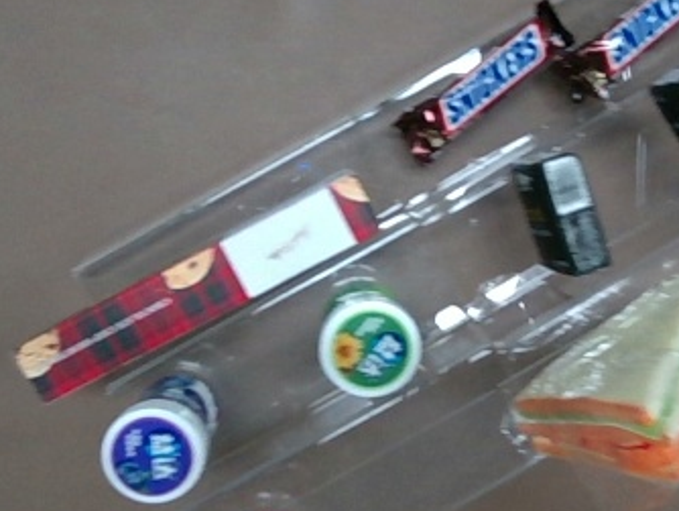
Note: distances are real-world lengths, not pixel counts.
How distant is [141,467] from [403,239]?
0.841 feet

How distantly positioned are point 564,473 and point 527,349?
4.39 inches

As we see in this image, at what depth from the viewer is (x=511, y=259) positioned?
1.939 feet

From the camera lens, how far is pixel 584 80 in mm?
546

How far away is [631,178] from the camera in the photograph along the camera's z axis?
585 mm

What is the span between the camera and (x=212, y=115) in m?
0.585

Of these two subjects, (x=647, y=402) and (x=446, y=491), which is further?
(x=446, y=491)

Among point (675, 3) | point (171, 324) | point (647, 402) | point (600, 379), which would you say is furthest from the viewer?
point (675, 3)

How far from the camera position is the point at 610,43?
1.751ft

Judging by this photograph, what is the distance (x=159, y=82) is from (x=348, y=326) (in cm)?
26.5

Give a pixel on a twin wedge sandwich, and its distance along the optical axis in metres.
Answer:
[647, 381], 0.365 metres

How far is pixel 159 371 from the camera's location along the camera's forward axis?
59.2 cm

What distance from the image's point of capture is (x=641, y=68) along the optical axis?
57.6 cm

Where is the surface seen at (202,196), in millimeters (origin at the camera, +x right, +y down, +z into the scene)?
(-101, -44, 590)

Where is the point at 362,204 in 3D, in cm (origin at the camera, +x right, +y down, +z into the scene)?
(1.5, -3.1, 48.1)

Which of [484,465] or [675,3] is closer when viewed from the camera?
[675,3]

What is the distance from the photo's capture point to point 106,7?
0.578 metres

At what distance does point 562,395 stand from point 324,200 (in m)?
0.182
